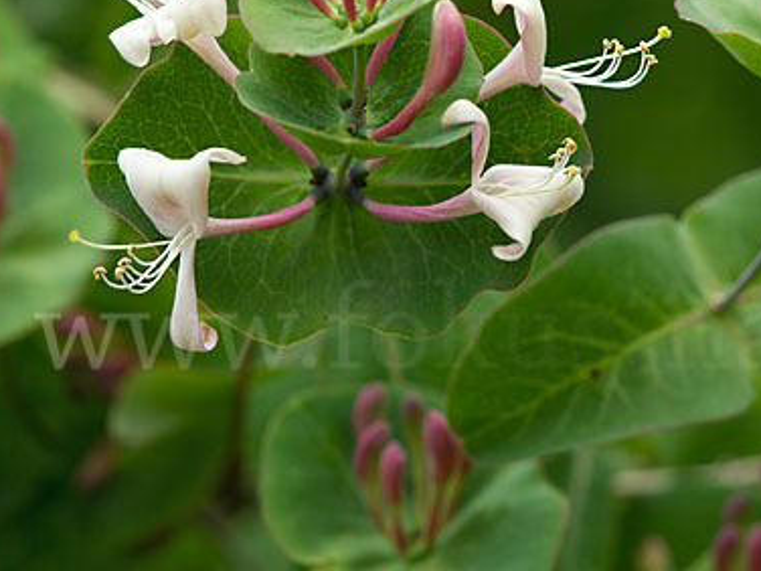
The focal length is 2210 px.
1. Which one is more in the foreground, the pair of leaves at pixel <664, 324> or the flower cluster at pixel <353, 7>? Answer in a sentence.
In the comparison between the pair of leaves at pixel <664, 324> and the flower cluster at pixel <353, 7>, the closer to the camera is the flower cluster.
